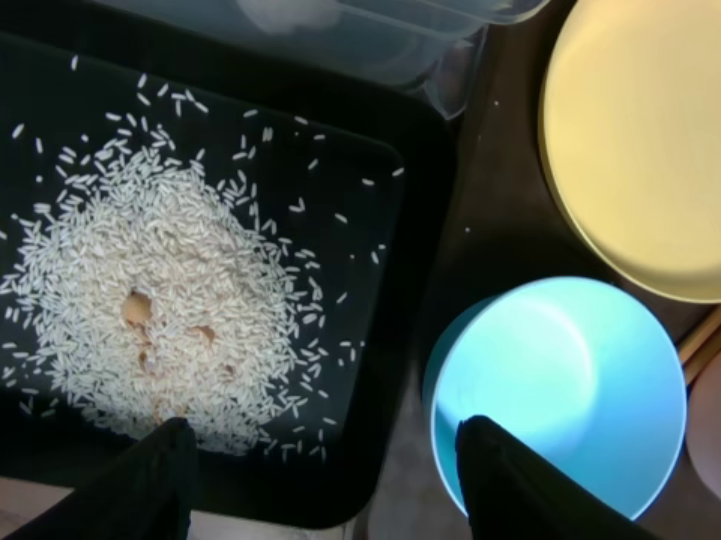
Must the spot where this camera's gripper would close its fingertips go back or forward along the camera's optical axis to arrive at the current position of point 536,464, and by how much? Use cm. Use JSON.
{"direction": "back", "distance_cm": 2.2}

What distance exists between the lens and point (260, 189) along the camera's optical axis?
0.755 feet

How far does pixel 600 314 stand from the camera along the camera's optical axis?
23.8 centimetres

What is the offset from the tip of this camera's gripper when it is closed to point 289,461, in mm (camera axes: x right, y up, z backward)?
(-27, -60, -143)

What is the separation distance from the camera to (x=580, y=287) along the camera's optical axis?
223mm

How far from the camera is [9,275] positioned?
0.681ft

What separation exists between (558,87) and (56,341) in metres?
0.272

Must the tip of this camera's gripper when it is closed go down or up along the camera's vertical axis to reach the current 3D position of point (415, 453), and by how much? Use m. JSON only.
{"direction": "down", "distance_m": 0.060}

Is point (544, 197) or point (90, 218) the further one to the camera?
point (544, 197)

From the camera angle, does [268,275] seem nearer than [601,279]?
Yes

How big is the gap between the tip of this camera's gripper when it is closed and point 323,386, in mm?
148

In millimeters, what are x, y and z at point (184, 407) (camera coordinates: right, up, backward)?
(-83, -65, -224)

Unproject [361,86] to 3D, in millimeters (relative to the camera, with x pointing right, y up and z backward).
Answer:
(0, 76, -202)

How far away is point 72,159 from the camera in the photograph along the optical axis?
212 millimetres

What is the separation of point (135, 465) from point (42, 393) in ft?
0.607

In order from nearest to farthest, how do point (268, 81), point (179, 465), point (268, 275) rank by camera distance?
point (179, 465) < point (268, 81) < point (268, 275)

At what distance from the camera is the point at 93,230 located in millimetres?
213

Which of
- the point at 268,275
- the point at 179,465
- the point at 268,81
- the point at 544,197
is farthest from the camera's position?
the point at 544,197

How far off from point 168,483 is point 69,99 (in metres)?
0.202

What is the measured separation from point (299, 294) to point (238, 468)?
88mm

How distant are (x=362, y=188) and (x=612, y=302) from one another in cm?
12.5

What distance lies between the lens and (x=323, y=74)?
0.198 meters

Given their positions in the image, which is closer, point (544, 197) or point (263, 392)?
point (263, 392)

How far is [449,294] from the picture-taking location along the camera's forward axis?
0.253 m

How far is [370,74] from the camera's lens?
0.763 ft

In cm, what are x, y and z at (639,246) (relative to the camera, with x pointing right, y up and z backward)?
(14.8, 1.2, -27.0)

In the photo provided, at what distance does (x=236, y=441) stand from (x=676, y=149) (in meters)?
0.276
